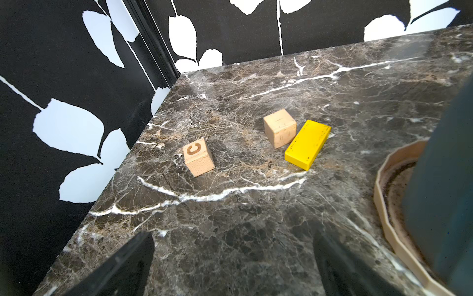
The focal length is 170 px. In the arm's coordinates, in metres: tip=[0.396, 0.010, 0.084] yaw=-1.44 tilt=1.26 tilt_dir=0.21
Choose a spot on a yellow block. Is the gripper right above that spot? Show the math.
Yellow block: pixel (304, 148)
Going straight down, the gripper lands at: (250, 264)
Offset right in the image ≈ 0.070 m
Offset up in the image ≈ 0.096 m
Image right, in the arm's axes = (cos(yaw), sin(yaw)) = (cos(-1.44), sin(-1.44)) = (0.130, -0.991)
Image up, in the arm's axes = (-sin(yaw), cos(yaw)) = (0.991, 0.130)
Move = offset right · image right + offset up · image up = 0.070 · (0.130, -0.991) + 0.096 · (0.991, 0.130) = (0.104, -0.057) m
Goal = tip + move = (0.396, 0.010) + (0.104, -0.057) = (0.500, -0.047) m
Length of the move = √(0.104² + (-0.057)²) = 0.119 m
Lined up (within 0.02 m)? 0.119 ≥ 0.02, so no
